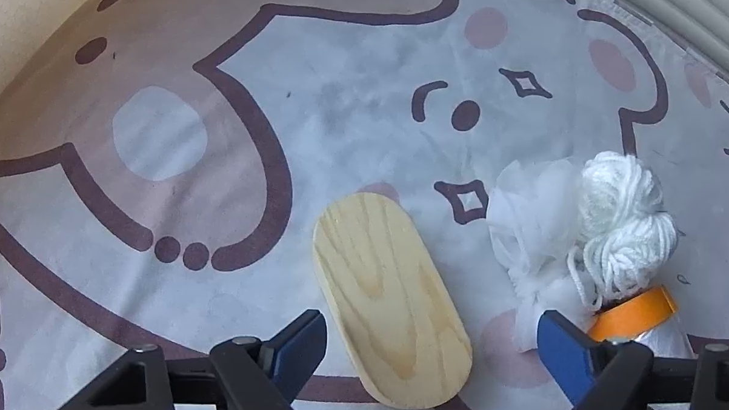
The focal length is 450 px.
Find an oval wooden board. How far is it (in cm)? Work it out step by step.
Pixel: (388, 305)
Endpoints: (341, 199), (435, 405)
Span in pixels = sqrt((435 - 341)**2 + (405 - 199)**2) = 226 px
Real span ~ 9.1 cm
Depth = focal length * real span / span in pixels = 450 * 9.1 / 226 = 18.1 cm
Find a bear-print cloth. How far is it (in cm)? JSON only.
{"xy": [191, 317], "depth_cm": 16.8}
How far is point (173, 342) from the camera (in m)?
0.161
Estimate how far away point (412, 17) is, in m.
0.278
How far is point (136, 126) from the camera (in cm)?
19.6
